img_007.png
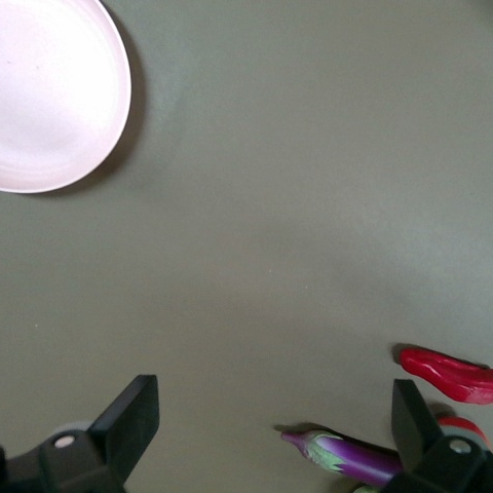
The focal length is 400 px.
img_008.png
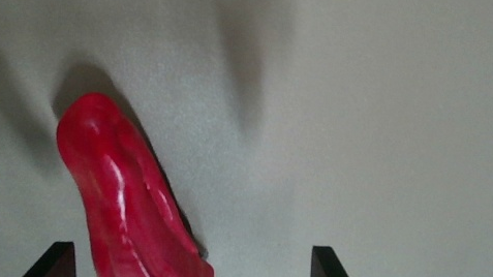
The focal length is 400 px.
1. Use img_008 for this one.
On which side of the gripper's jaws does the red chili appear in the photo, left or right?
Left.
